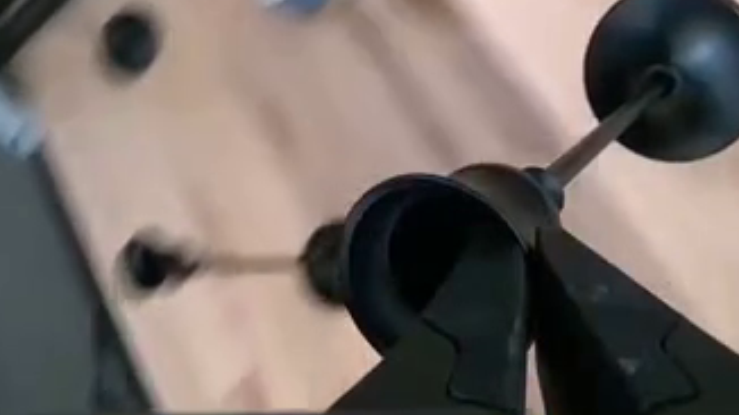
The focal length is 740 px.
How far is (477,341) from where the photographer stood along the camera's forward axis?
70mm

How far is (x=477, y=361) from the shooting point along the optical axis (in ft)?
0.218

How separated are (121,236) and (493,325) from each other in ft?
2.185

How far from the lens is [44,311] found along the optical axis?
2.402ft

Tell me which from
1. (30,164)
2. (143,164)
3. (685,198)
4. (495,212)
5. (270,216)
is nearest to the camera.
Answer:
(495,212)

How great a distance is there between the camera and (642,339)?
69 mm

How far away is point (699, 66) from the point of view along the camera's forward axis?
0.171 meters

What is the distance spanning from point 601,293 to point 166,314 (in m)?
0.618

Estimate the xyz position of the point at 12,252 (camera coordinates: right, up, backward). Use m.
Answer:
(-0.338, -0.040, -0.763)

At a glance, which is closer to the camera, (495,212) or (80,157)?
(495,212)

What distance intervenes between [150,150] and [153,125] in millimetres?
23

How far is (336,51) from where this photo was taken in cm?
60.2

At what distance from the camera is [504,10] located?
37.6 cm

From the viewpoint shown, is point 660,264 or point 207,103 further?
point 207,103

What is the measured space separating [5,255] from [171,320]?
21.9 cm

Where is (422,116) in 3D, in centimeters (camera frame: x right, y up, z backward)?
(4.2, 7.0, -55.8)

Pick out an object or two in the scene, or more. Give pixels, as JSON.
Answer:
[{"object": "thin stem", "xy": [601, 137]}]

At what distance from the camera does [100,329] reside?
694 mm
